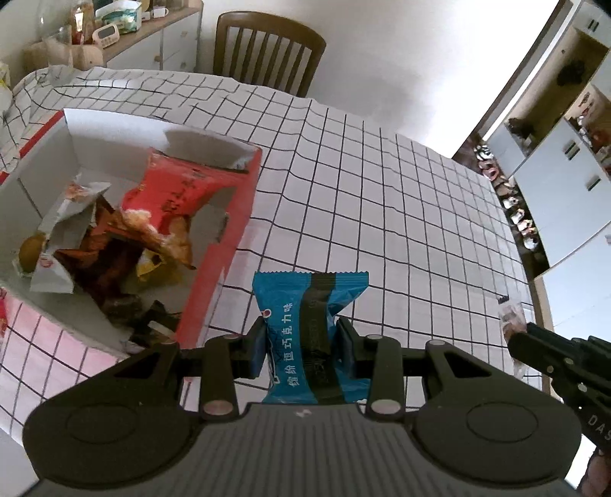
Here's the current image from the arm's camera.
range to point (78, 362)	202 mm
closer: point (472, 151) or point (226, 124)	point (226, 124)
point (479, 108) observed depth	971 mm
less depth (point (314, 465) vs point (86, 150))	point (314, 465)
